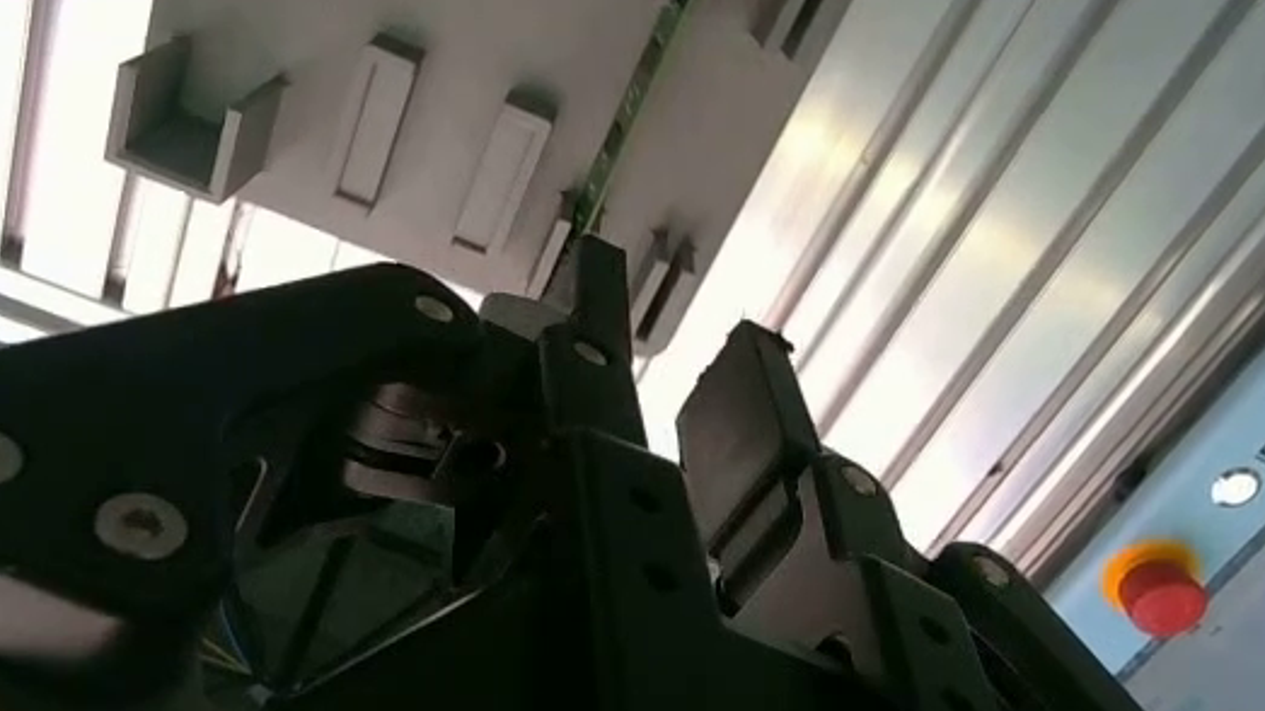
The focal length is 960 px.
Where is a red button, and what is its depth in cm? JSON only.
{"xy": [1167, 600], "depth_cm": 36.3}
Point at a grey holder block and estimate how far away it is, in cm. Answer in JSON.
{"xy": [165, 143], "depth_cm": 31.0}
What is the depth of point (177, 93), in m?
0.321
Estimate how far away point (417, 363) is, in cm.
10.7
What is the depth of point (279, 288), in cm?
10.2
